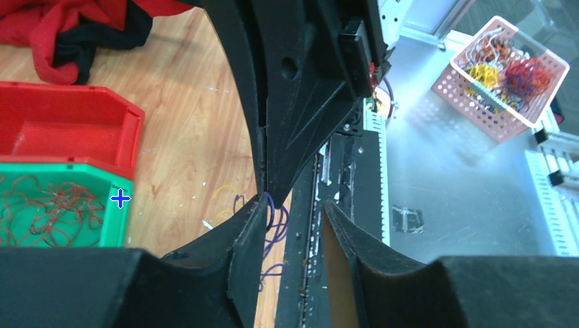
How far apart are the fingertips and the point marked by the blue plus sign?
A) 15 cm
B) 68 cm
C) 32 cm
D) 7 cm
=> C) 32 cm
